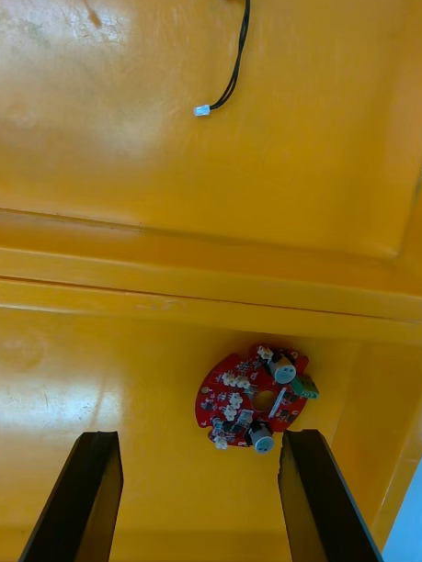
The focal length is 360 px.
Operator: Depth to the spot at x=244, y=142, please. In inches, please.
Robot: It's 8.8 inches away.
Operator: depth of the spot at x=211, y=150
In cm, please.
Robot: That's 22.2 centimetres.
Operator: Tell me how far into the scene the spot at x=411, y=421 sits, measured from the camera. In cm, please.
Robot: Maybe 22.6 centimetres.
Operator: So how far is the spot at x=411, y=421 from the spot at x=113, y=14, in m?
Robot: 0.296 metres
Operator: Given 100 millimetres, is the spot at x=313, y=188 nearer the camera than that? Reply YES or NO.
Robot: NO
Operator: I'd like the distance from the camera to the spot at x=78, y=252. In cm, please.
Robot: 17.7 centimetres from the camera.
